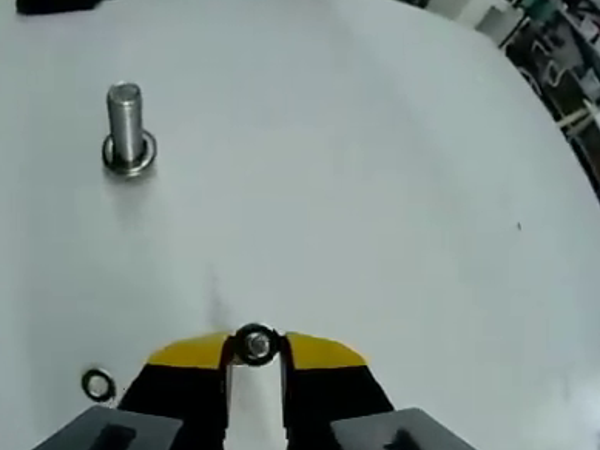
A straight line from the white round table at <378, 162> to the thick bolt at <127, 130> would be 20.7 centimeters long.
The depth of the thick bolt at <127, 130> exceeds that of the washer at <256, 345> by 3.0 centimeters.
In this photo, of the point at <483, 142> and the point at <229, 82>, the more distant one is the point at <483, 142>.
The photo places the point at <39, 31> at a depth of 20.6 centimeters.
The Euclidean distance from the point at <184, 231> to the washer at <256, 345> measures 9.6 centimeters.
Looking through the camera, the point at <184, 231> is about 19.0 centimeters away.
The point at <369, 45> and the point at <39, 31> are 40.2 centimeters apart.
